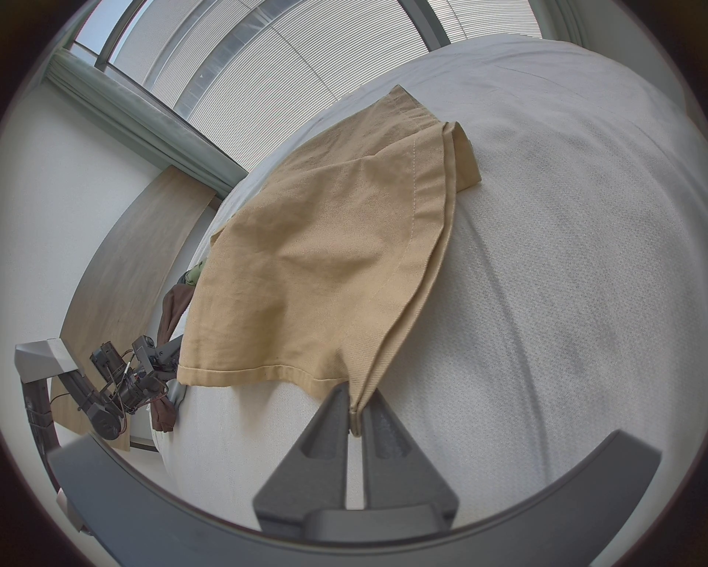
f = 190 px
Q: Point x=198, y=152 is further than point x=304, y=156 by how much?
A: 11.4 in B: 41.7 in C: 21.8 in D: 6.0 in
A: C: 21.8 in
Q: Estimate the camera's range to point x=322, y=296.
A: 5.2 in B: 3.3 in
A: A: 5.2 in
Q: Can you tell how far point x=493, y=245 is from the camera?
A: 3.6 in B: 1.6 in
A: A: 3.6 in
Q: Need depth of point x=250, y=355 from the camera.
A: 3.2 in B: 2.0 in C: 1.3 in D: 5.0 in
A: D: 5.0 in
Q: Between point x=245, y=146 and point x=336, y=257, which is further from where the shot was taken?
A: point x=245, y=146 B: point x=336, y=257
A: A: point x=245, y=146
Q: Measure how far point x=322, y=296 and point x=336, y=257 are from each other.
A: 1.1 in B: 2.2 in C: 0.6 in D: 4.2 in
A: A: 1.1 in
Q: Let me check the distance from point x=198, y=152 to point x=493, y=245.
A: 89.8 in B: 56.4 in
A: B: 56.4 in
